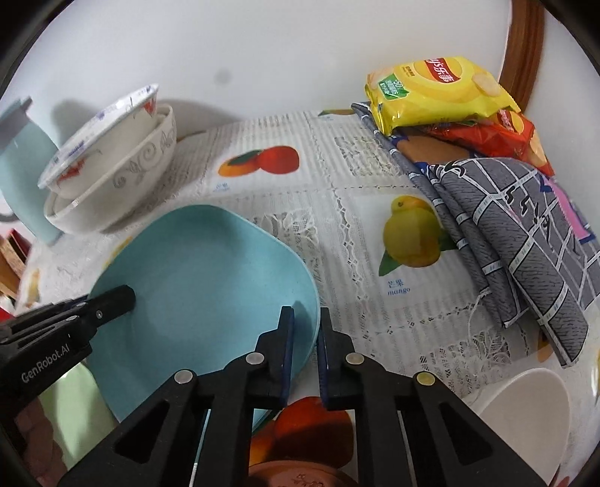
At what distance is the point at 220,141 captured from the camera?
9.93 inches

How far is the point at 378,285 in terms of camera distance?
0.15 meters

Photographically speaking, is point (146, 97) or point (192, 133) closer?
point (146, 97)

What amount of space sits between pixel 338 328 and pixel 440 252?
0.10 metres

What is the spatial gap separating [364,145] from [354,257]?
0.487 feet

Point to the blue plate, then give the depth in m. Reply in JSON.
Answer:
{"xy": [209, 269], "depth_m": 0.151}

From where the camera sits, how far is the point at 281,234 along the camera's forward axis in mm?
169

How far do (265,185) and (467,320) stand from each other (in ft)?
0.65

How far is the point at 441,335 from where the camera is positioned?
0.13 m

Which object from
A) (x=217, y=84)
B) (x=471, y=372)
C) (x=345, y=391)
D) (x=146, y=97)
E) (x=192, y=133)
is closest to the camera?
(x=345, y=391)

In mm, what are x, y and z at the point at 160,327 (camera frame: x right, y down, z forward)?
(-101, 50, 133)

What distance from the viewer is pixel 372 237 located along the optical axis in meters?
0.17

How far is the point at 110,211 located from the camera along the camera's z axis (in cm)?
15.4

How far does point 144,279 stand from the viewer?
0.467ft

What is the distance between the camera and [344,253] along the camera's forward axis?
0.16 meters

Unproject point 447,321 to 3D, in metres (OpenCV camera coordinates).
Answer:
(0.096, 0.045, 0.131)

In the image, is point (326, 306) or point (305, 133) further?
point (305, 133)

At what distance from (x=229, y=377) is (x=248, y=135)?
0.894 ft
